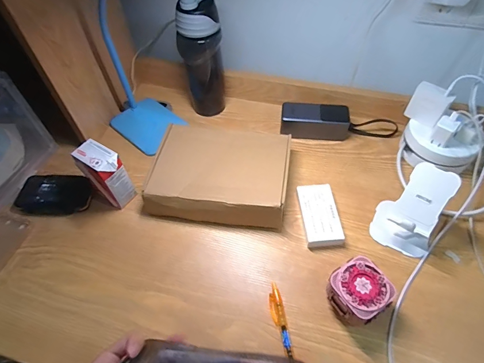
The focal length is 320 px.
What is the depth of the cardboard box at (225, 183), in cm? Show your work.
Edges: (147, 176), (287, 189)
Real size ≈ 24.4 cm
Size in pixels = √((287 - 147)² + (189 - 176)²) = 141 px
Distance = focal length · real size / size in pixels = 320 · 24.4 / 141 = 55.4 cm
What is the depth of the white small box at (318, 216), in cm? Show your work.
Edges: (314, 184), (327, 246)
Real size ≈ 10.2 cm
Size in pixels = √((327 - 314)² + (246 - 184)²) = 63 px
Distance = focal length · real size / size in pixels = 320 · 10.2 / 63 = 51.8 cm
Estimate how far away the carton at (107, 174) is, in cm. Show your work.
Edges: (82, 143), (130, 201)
Real size ≈ 12.4 cm
Size in pixels = √((130 - 82)² + (201 - 143)²) = 75 px
Distance = focal length · real size / size in pixels = 320 · 12.4 / 75 = 52.9 cm
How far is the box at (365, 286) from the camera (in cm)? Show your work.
Edges: (337, 267), (378, 315)
Real size ≈ 8.4 cm
Size in pixels = √((378 - 337)² + (315 - 267)²) = 63 px
Distance = focal length · real size / size in pixels = 320 · 8.4 / 63 = 42.7 cm
